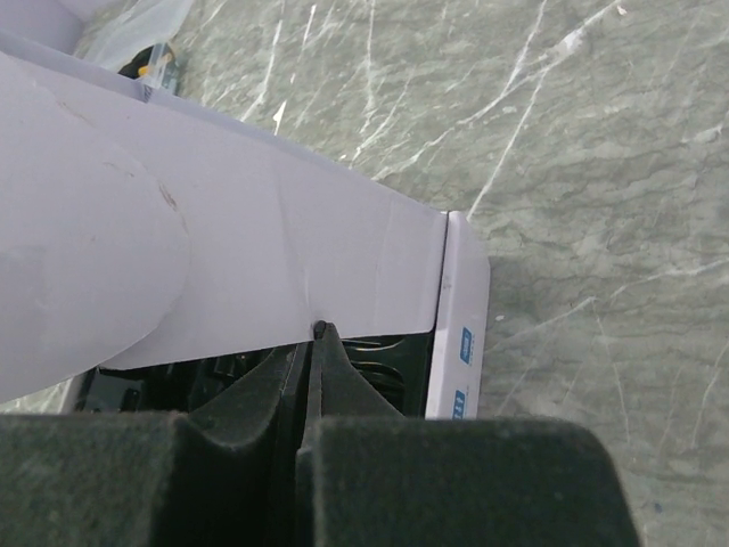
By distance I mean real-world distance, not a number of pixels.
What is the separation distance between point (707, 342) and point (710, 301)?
0.019 metres

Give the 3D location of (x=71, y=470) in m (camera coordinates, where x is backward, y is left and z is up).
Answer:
(-0.030, 0.019, -0.012)

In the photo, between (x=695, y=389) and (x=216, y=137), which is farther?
(x=695, y=389)

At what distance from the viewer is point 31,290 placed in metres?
0.082

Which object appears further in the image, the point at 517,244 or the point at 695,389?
the point at 517,244

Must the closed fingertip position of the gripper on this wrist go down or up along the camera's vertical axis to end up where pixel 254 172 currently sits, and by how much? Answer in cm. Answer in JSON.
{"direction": "up", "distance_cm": 4.4}

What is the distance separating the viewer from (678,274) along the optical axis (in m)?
0.240

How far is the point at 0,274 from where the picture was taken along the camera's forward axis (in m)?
0.078

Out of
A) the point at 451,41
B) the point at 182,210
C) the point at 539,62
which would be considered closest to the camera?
the point at 182,210

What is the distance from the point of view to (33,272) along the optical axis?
0.082 m

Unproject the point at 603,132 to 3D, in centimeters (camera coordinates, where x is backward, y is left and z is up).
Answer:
(-28.2, -13.2, 7.8)

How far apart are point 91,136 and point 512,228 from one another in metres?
0.240

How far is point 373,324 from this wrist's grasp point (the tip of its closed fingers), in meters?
0.037

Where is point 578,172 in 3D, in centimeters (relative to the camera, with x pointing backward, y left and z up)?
(-28.1, -11.8, 5.6)

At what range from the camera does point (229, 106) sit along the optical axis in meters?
0.473

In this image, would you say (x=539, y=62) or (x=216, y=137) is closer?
(x=216, y=137)

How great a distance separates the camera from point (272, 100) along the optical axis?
0.442m

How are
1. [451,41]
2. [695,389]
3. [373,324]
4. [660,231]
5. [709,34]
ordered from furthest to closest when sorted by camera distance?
[451,41] > [709,34] > [660,231] > [695,389] > [373,324]

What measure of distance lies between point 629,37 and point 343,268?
249mm

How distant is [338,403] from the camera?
8.5 centimetres

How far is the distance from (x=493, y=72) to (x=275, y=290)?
267 mm

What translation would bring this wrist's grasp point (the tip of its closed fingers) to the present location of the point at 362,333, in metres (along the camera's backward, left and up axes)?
(-0.027, -0.015, -0.003)

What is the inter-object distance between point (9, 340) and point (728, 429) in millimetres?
252

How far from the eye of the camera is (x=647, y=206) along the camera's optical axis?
0.257 meters

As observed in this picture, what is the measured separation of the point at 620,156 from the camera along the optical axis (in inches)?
10.75

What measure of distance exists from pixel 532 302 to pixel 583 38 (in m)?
0.172

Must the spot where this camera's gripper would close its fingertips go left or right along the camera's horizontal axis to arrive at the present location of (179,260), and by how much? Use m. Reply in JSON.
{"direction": "left", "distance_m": 0.025}
